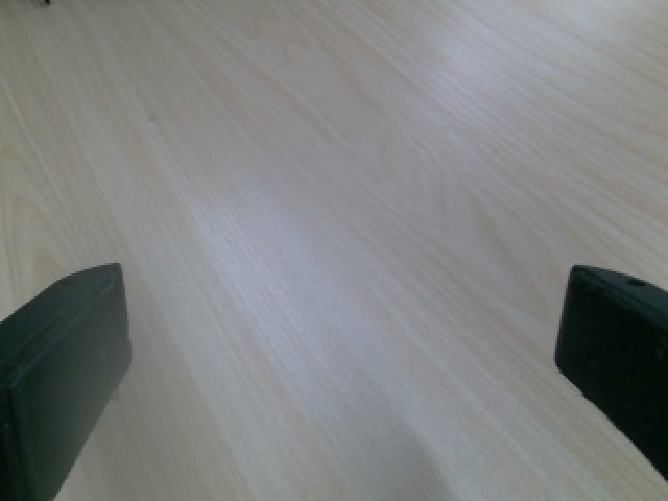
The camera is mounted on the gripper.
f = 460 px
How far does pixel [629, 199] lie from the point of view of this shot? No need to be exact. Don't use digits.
Twenty-two centimetres
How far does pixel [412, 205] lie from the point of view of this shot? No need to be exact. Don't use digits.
Twenty-two centimetres
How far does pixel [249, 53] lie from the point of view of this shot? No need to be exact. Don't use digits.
Twenty-eight centimetres
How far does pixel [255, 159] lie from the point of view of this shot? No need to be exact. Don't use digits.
Twenty-three centimetres
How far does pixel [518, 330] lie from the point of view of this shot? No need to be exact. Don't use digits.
Eighteen centimetres
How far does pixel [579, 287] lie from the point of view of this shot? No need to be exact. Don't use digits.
Nine centimetres
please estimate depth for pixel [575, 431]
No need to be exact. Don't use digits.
Sixteen centimetres
